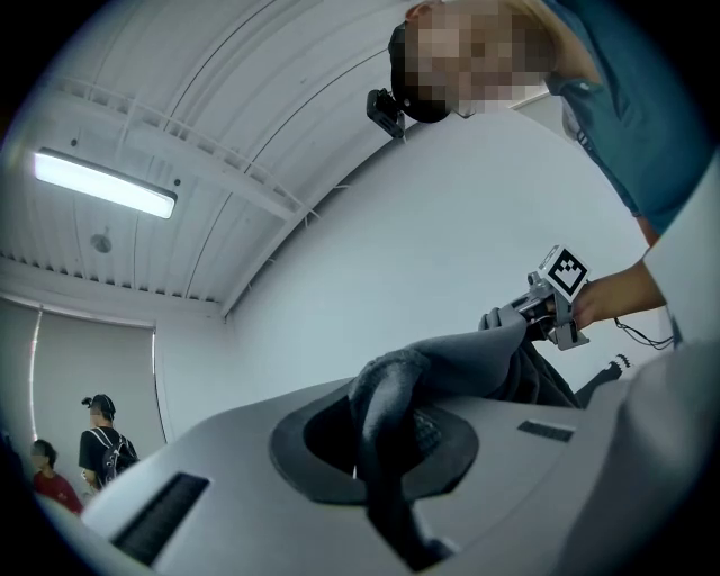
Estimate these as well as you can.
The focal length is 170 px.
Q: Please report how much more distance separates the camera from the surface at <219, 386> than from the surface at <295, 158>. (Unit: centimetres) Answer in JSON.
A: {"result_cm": 43.8}
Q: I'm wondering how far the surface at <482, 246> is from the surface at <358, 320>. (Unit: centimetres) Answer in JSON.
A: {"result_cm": 84.4}
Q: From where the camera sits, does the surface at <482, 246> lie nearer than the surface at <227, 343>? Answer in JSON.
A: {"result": true}
